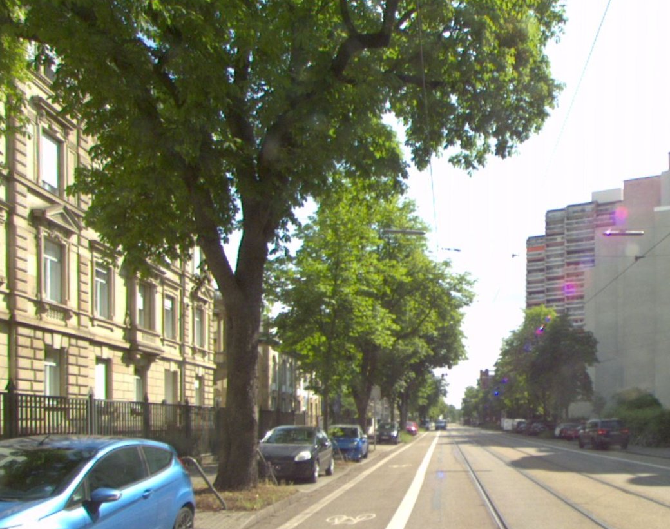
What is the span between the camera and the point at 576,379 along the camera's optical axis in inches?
2146

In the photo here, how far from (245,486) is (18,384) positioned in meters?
13.5

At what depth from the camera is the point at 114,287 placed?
28434mm

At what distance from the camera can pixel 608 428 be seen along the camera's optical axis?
27.6 m

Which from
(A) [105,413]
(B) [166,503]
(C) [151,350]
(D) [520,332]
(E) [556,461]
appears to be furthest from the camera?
(D) [520,332]

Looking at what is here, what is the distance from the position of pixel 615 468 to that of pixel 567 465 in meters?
1.96

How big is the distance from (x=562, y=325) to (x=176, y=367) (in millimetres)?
38055

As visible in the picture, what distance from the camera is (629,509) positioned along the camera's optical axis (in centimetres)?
899

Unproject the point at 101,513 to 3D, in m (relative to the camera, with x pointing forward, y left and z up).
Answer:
(5.62, 2.10, -2.28)

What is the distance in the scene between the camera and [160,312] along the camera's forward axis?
32.2 m

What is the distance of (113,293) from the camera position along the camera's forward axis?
92.8 feet

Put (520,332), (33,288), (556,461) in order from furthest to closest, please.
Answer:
(520,332), (33,288), (556,461)

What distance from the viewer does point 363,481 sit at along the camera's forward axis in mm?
16021

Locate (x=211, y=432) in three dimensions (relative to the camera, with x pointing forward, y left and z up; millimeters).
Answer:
(21452, 4221, -5873)

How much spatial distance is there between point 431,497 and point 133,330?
66.8 feet

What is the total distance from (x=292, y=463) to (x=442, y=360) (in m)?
41.3

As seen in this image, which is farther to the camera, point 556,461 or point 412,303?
point 412,303

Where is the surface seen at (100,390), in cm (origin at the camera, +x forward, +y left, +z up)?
(2680, 937, -538)

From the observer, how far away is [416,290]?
88.0 ft

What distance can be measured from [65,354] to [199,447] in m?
6.99

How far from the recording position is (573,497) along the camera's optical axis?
10.9m

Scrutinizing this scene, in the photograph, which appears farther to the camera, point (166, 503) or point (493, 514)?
point (493, 514)
